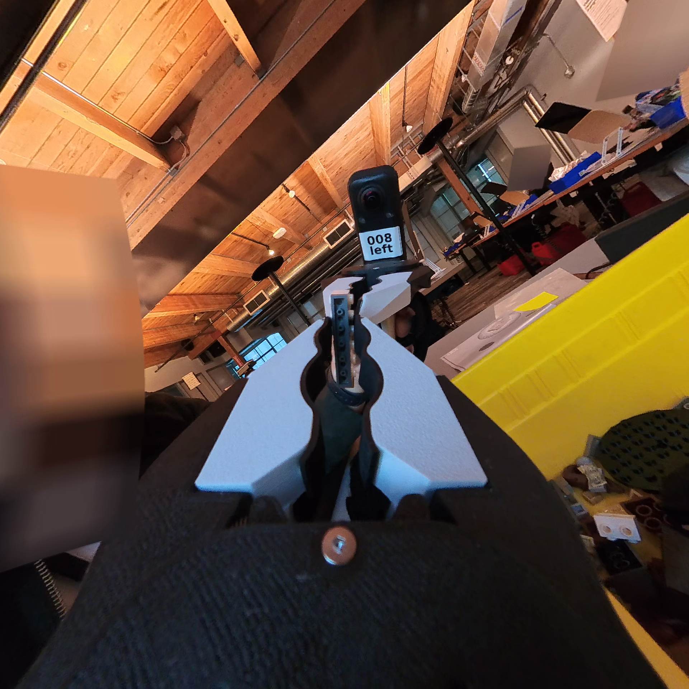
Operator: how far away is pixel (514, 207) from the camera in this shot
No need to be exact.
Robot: 3.5 meters
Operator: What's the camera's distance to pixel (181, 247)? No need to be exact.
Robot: 3.1 meters
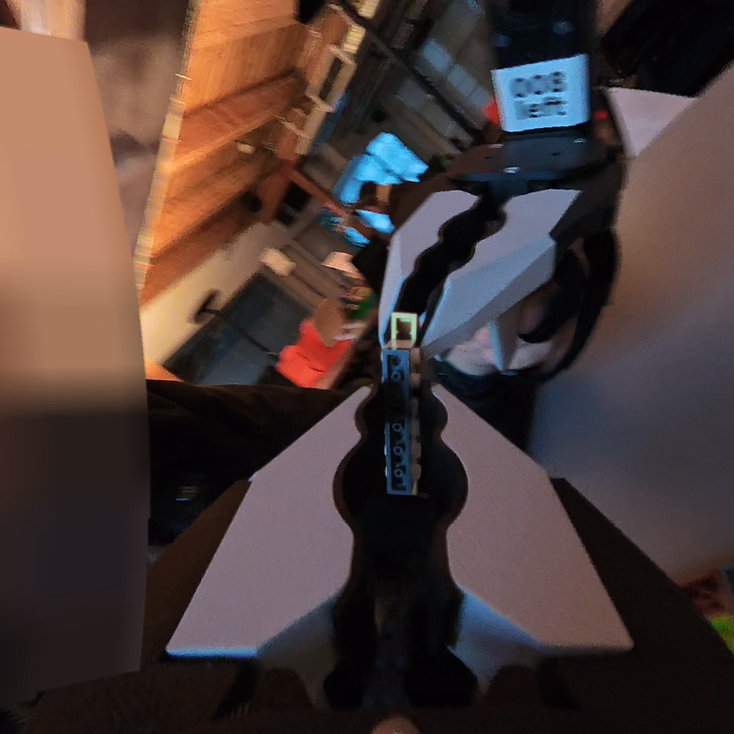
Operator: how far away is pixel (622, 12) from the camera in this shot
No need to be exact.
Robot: 1.3 meters
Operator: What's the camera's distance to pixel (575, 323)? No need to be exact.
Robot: 0.2 meters
